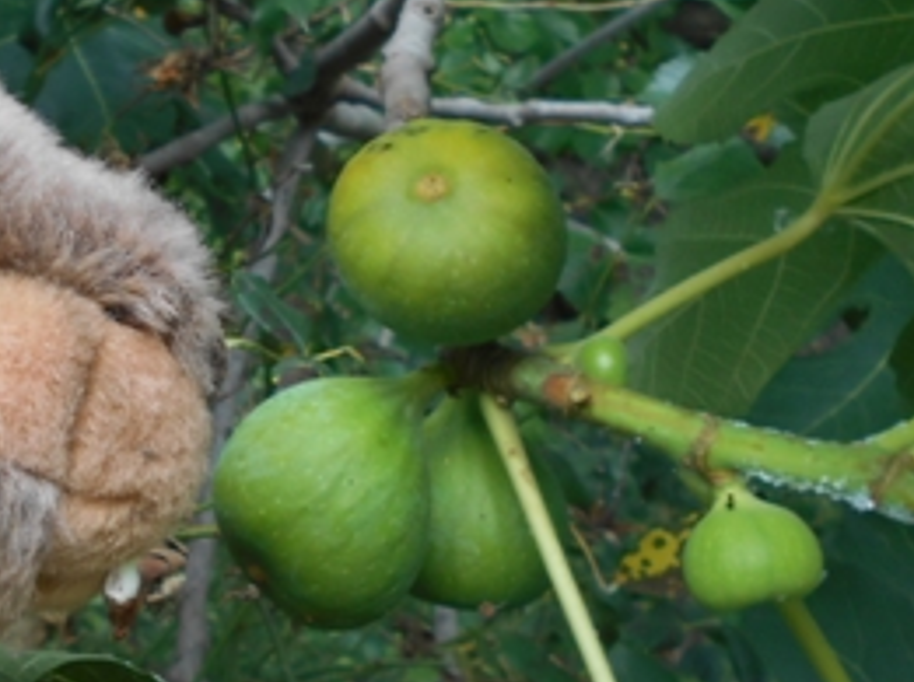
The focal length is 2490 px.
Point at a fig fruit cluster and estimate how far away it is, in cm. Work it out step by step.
Location: (404, 438)
Edges: (337, 627), (478, 127)
Span in pixels = √((478 - 337)² + (627 - 127)²) = 520 px
Actual span ≈ 8.9 cm
Depth = focal length × actual span / span in pixels = 2490 × 8.9 / 520 = 42.6 cm
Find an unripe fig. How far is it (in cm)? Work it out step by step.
Location: (327, 498)
Edges: (316, 624), (341, 379)
Span in pixels = √((341 - 316)² + (624 - 379)²) = 246 px
Actual span ≈ 4.1 cm
Depth = focal length × actual span / span in pixels = 2490 × 4.1 / 246 = 41.5 cm
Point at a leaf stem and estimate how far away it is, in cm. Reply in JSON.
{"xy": [555, 561], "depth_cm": 42.0}
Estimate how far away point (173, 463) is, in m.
0.375
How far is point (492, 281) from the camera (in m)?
0.426
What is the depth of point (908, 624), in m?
0.576
